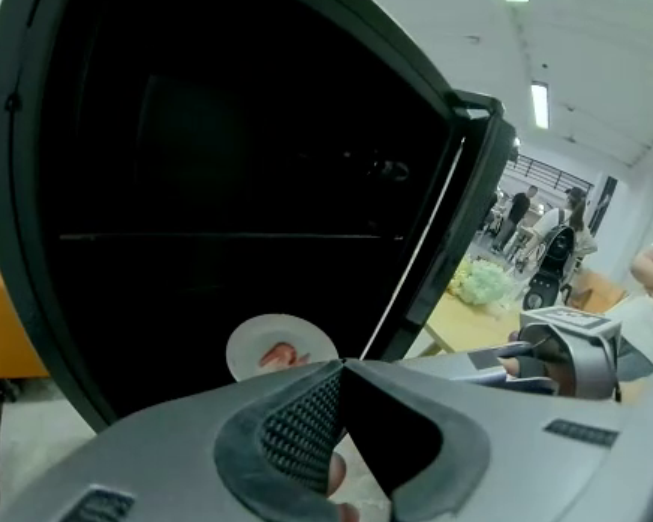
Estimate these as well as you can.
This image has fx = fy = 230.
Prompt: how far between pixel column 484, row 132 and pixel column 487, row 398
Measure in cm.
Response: About 25.1 cm apart.

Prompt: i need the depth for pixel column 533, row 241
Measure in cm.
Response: The camera is 161.6 cm from pixel column 533, row 241.

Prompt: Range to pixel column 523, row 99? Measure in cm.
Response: About 205.9 cm from the camera.

